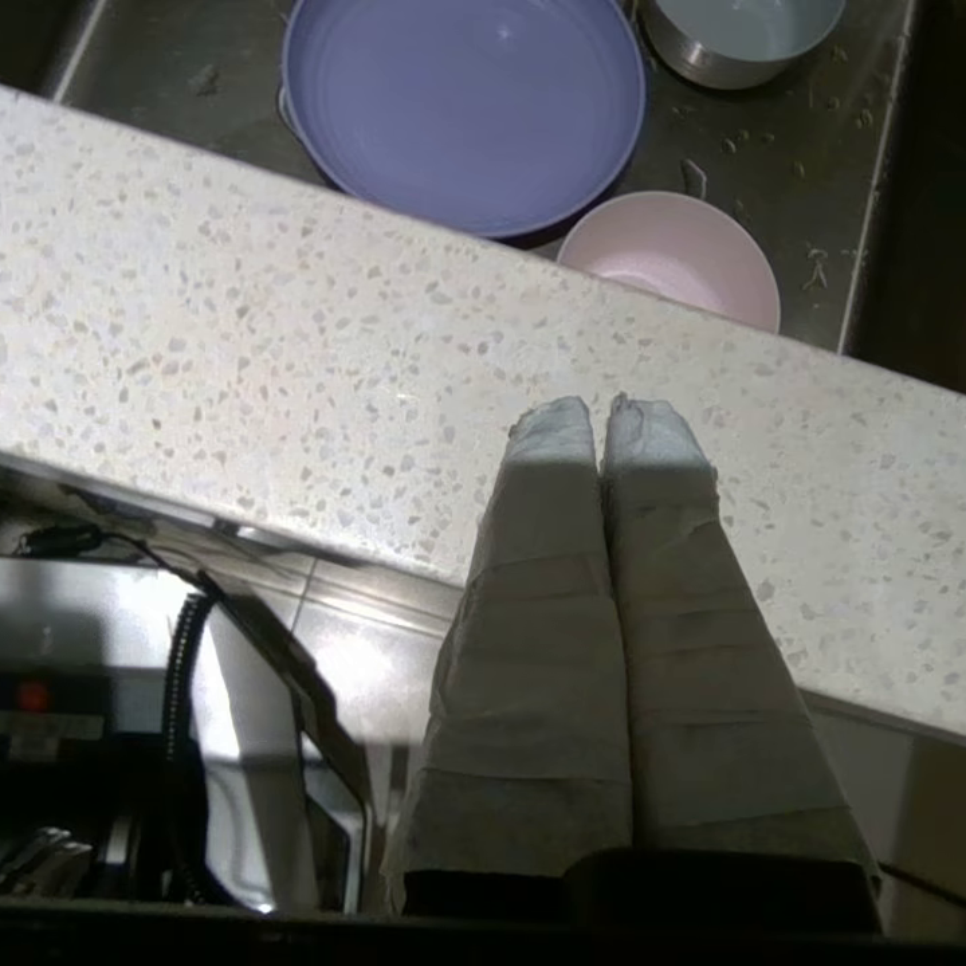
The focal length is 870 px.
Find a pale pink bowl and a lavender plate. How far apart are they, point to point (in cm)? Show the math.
Pale pink bowl: at (658, 239), depth ~ 45.9 cm
Lavender plate: at (460, 98), depth ~ 48.2 cm
Gap across the image ~ 13.7 cm
Depth gap = 48.2 - 45.9 = 2.3 cm
Straight-line distance = sqrt(gap across the image**2 + depth gap**2) = sqrt(13.7**2 + 2.3**2) = 13.9 cm
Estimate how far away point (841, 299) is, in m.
0.48
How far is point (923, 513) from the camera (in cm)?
23.7
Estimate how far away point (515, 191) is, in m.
0.47
